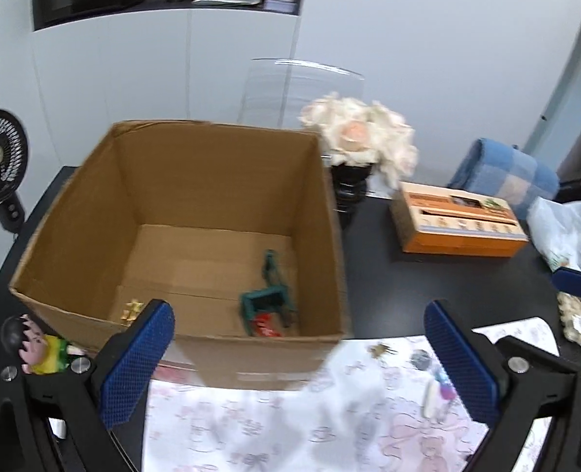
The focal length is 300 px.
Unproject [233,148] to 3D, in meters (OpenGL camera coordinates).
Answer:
(-0.077, 0.117, -0.385)

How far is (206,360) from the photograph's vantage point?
23.7 centimetres

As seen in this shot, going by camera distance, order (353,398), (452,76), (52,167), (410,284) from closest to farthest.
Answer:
(353,398)
(410,284)
(452,76)
(52,167)

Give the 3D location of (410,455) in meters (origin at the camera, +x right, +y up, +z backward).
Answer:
(0.167, -0.321, -0.319)

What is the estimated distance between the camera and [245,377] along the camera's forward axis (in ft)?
0.973

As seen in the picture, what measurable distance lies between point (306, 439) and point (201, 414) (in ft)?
0.462

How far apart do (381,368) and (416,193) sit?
14.12 inches

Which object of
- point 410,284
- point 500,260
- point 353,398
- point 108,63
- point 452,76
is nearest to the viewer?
point 353,398

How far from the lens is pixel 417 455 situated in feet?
1.044

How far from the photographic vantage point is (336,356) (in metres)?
0.415

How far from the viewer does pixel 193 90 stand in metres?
1.126

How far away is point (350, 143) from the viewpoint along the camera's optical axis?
0.407 metres

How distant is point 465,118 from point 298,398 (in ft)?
4.856

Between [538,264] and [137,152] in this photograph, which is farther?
[538,264]

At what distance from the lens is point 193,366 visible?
260mm

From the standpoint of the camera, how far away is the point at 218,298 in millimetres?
433

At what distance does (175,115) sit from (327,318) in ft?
4.157

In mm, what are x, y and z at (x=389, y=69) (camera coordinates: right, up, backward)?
(421, 703, -1074)

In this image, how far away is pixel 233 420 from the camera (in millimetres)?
334

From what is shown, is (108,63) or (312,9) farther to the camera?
(108,63)

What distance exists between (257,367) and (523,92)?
1.735 meters

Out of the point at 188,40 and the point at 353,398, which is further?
the point at 188,40

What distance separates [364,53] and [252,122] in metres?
0.547
